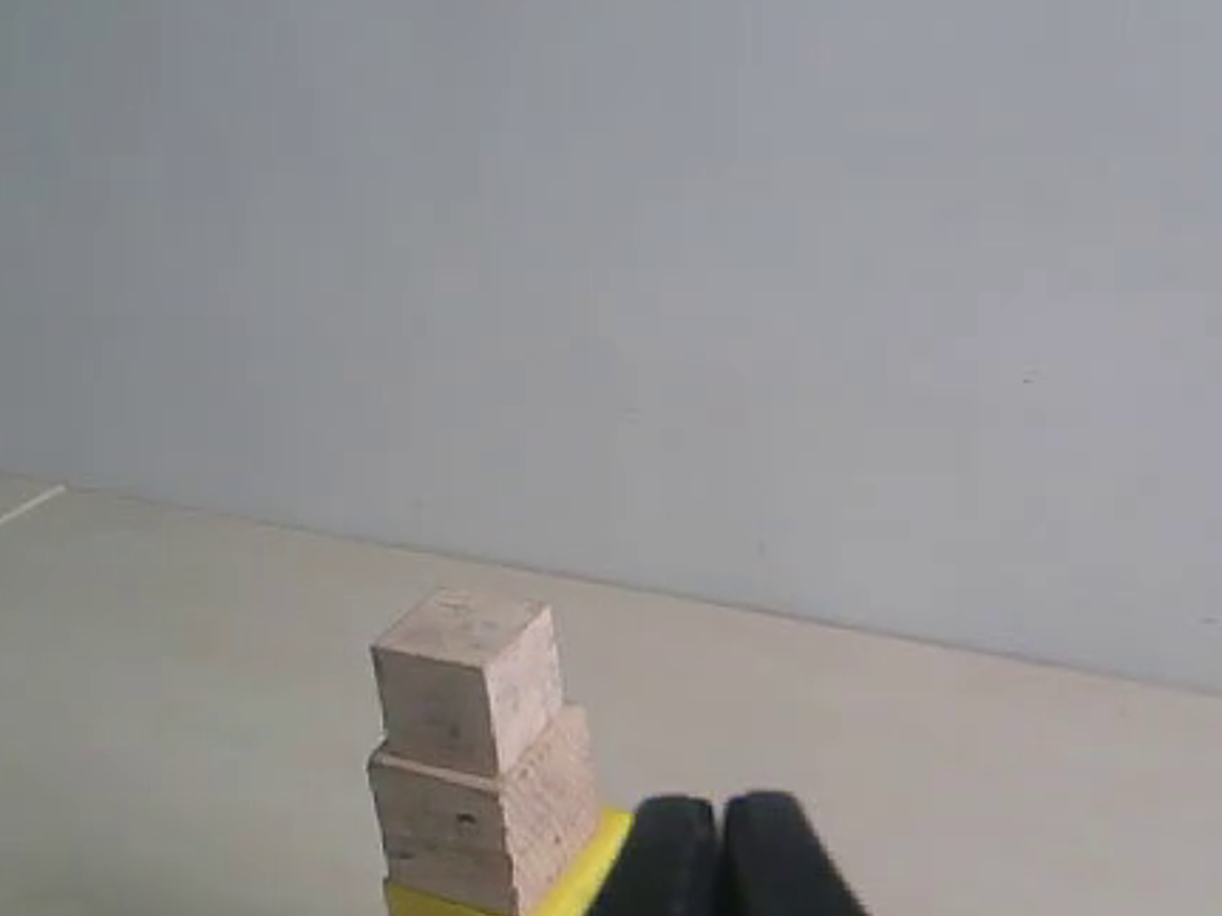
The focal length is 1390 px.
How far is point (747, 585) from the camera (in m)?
0.85
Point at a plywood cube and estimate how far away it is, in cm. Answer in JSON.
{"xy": [489, 846], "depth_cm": 41.8}
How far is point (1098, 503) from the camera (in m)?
0.72
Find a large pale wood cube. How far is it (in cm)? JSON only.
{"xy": [469, 665], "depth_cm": 39.6}
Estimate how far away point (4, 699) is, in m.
0.84
